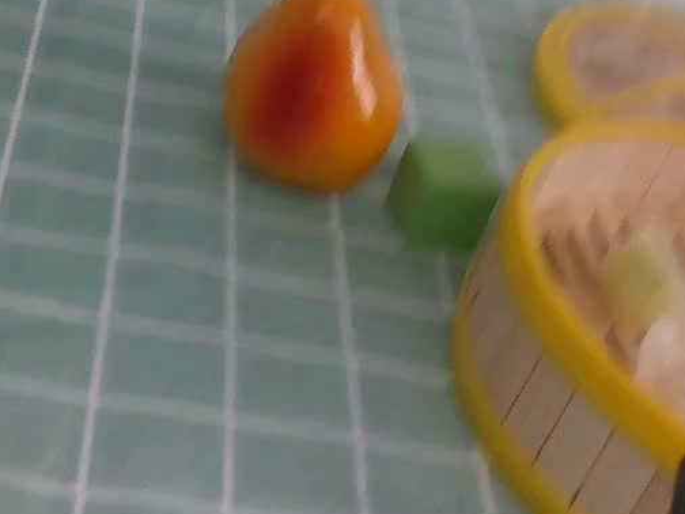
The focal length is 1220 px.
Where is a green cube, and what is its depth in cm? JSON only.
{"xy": [441, 200], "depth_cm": 52.9}
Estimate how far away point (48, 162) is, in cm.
52.2
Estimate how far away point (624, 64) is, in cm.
68.0
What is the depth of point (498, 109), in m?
0.667
